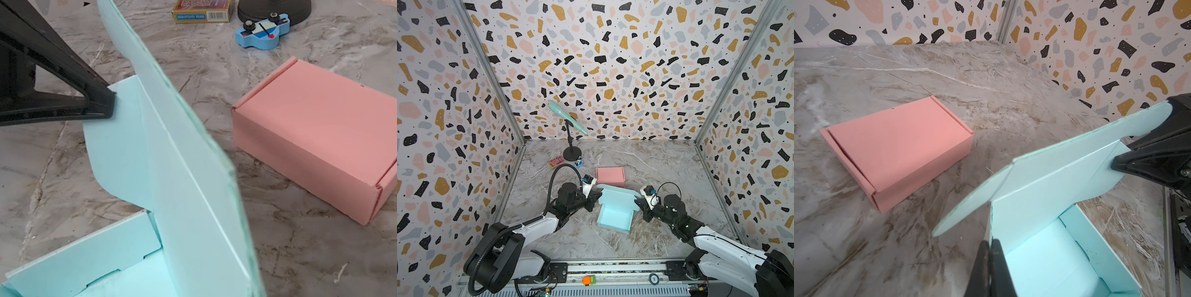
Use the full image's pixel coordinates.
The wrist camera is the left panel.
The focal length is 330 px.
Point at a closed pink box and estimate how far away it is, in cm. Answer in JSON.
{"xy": [336, 133], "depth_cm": 27.7}
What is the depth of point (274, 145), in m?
0.293
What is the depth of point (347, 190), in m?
0.258
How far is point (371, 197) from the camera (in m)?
0.245
